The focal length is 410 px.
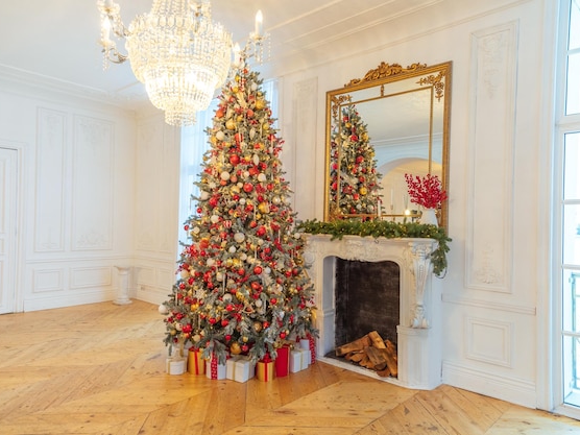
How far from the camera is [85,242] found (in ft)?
21.3

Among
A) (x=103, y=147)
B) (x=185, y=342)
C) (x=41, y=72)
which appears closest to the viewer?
(x=185, y=342)

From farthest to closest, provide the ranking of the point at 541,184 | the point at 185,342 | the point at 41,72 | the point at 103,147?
the point at 103,147 > the point at 41,72 > the point at 185,342 > the point at 541,184

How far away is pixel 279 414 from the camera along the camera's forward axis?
2.90 meters

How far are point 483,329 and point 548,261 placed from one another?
73cm

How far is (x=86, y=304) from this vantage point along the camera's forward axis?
644cm

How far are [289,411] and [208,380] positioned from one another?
2.81 feet

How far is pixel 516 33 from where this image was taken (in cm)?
327

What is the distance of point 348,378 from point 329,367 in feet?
1.00

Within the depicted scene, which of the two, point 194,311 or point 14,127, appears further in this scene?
point 14,127

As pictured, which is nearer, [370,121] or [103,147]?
[370,121]

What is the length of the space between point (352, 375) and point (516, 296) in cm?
151

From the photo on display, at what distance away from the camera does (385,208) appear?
12.7ft

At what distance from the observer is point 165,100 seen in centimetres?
290

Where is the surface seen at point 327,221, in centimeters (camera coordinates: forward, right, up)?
(428, 38, -4)

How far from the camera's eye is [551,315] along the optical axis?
3.10m

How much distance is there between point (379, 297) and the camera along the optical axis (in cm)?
406

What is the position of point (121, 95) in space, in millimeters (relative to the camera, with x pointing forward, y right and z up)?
(6318, -2600, 1882)

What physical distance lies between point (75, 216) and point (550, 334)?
20.5ft

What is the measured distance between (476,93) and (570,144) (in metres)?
0.79

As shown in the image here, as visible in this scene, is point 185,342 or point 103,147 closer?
point 185,342

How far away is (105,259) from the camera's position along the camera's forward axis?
672 centimetres

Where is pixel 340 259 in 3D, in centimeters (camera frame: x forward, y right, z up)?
(432, 52, -43)
